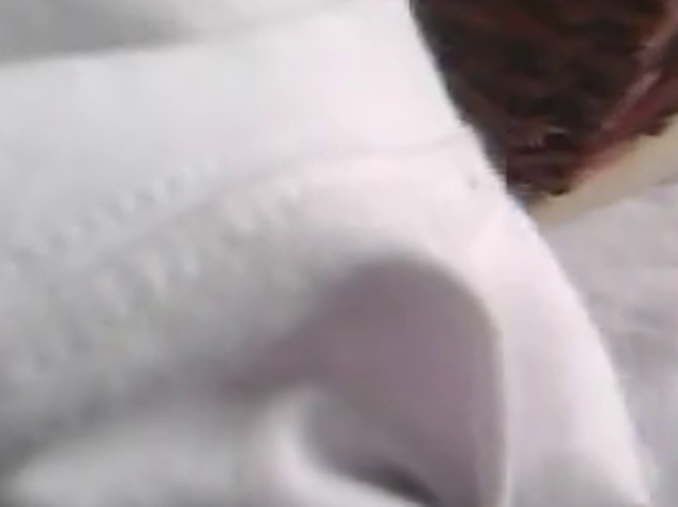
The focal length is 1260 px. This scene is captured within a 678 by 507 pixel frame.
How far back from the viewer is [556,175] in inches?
13.67

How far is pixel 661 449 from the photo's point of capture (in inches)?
12.26

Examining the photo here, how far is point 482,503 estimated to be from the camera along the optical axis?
0.100 metres

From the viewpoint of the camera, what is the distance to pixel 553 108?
33.0 centimetres

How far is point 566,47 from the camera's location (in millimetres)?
314

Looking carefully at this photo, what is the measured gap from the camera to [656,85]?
345mm

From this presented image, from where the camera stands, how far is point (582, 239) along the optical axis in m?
0.355

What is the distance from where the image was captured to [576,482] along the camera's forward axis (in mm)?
100
